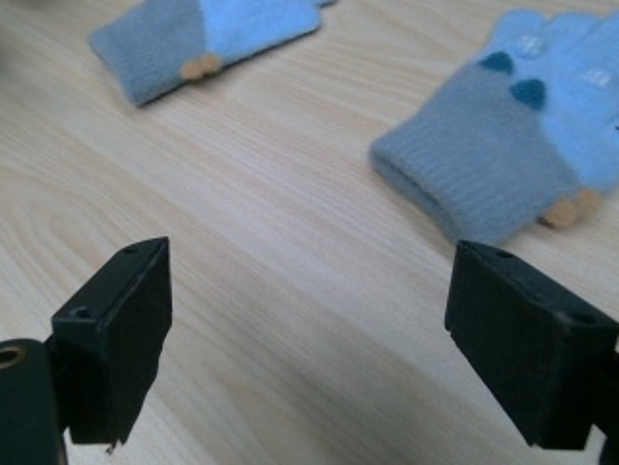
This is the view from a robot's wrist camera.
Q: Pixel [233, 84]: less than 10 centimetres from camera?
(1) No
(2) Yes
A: 1
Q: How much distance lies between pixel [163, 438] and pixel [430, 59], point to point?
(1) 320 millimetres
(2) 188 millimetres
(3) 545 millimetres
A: 2
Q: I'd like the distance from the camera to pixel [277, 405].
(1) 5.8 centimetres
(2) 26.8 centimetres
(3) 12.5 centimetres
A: 3
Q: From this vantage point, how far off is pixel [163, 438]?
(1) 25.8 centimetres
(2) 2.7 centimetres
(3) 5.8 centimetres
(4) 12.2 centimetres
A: 4
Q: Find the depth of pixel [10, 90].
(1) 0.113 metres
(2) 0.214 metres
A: 2
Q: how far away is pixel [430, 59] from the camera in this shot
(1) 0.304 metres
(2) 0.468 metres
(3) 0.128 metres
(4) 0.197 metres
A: 4
